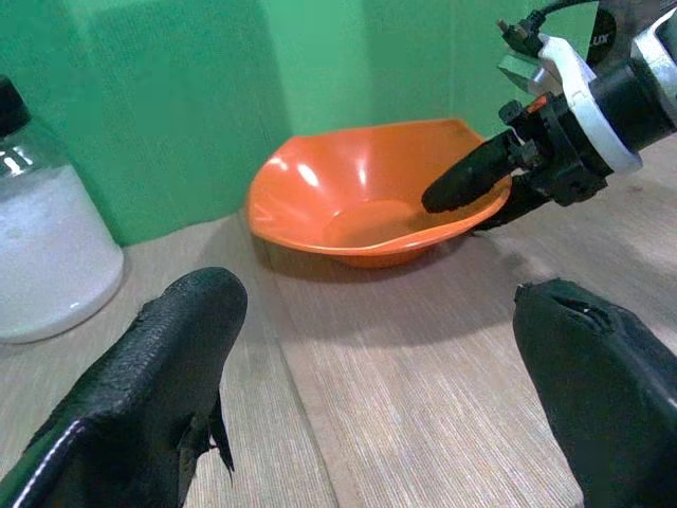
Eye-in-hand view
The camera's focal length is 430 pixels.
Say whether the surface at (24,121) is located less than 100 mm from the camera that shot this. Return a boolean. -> False
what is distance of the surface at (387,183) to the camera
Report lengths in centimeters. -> ~37.5 cm
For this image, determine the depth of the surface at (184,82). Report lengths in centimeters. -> ~33.4 cm
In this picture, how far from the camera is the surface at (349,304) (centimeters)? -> ~28.9 cm
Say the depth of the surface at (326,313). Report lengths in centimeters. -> ~28.5 cm
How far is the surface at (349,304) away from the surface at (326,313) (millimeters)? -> ~17 mm
